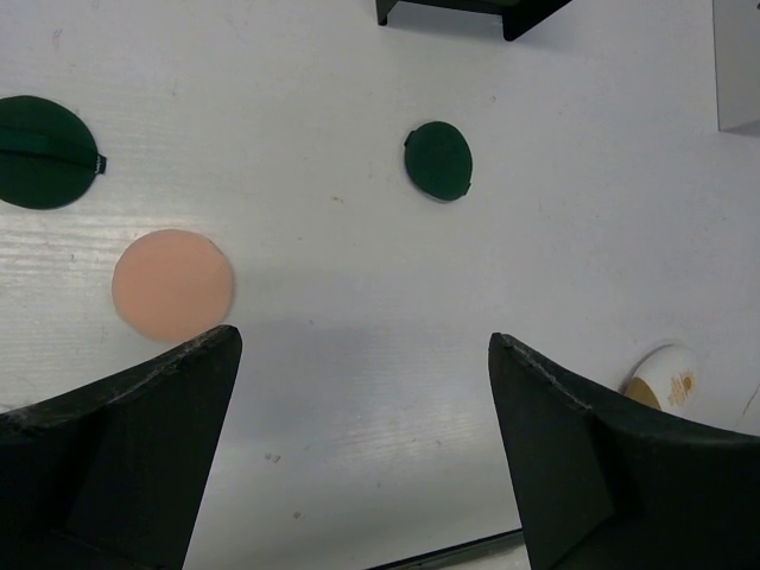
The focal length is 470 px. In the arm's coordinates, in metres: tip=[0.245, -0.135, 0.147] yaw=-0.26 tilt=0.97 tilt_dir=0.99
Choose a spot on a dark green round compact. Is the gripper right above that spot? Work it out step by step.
Dark green round compact: pixel (51, 160)
Spot straight below the gripper: (272, 319)
Offset right in the picture ≈ -0.110 m
Offset up in the picture ≈ 0.078 m
Picture right, in the arm's axes = (cos(yaw), sin(yaw)) = (cos(-0.26), sin(-0.26)) = (0.966, -0.257)
Picture up, in the arm's axes = (-sin(yaw), cos(yaw)) = (0.257, 0.966)
Move = offset right × picture right + offset up × picture up = -0.110 × (0.966, -0.257) + 0.078 × (0.257, 0.966) = (-0.086, 0.104) m
Goal = tip + move = (0.245, -0.135) + (-0.086, 0.104) = (0.159, -0.031) m
Distance to move = √((-0.086)² + 0.104²) = 0.135 m
Lined up (within 0.02 m)? 0.135 ≥ 0.02, so no
